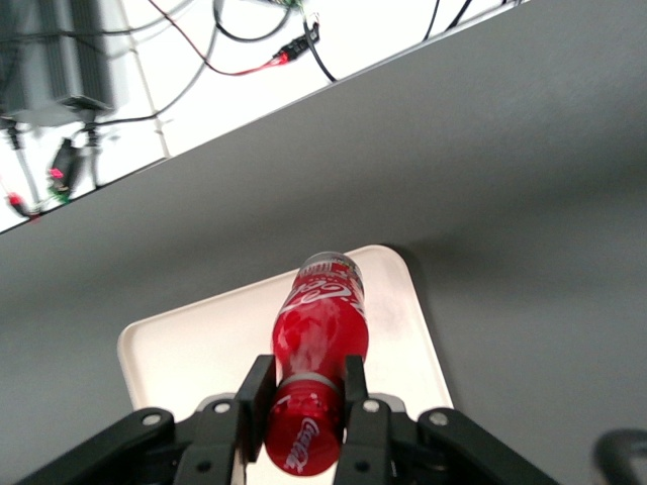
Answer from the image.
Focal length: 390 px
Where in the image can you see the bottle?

column 321, row 333

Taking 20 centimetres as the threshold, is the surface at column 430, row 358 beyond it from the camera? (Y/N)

Y.

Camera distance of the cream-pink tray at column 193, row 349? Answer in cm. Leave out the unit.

44.1

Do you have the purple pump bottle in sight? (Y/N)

N.

